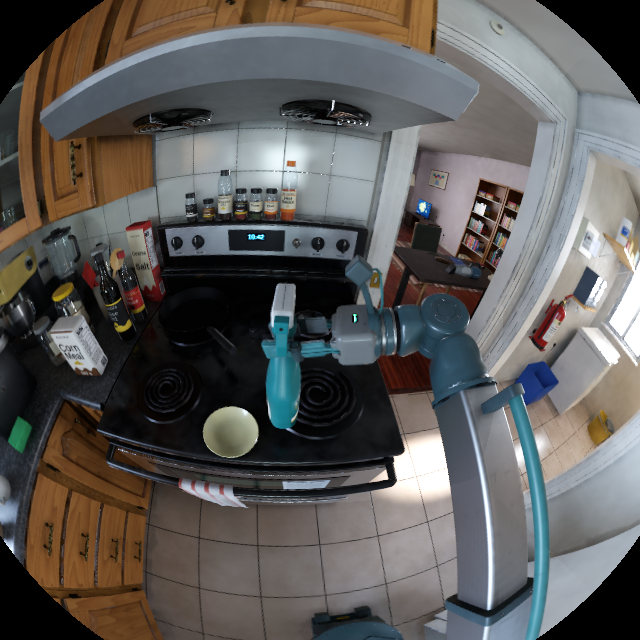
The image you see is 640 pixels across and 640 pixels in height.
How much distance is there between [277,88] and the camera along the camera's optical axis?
9.63 inches

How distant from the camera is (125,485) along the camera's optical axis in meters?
0.589

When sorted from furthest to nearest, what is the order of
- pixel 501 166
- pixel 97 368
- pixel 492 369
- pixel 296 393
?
pixel 501 166
pixel 492 369
pixel 97 368
pixel 296 393

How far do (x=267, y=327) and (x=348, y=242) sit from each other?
38.4 cm

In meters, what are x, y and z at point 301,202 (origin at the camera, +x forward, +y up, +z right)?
(0.728, 0.404, -0.064)

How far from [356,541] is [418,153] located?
831.9 cm

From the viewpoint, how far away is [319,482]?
0.521 m

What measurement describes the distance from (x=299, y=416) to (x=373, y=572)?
1149mm

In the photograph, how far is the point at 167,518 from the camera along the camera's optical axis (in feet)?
2.421

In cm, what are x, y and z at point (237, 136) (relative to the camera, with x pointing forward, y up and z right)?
(55.2, 59.1, -26.6)

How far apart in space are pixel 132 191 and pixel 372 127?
758mm

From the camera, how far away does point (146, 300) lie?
747 mm

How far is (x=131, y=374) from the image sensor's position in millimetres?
487

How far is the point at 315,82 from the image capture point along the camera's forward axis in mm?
216

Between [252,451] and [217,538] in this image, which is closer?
[252,451]

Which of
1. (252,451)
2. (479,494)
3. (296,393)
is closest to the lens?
(479,494)

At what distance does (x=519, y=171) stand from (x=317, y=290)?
456.2cm

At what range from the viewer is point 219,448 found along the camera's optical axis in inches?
15.40

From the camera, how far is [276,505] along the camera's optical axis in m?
0.957

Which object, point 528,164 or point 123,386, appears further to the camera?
point 528,164

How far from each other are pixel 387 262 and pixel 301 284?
36.4 cm

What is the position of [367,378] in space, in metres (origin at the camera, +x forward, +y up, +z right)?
(0.599, -0.156, 0.127)

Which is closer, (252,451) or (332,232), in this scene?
(252,451)
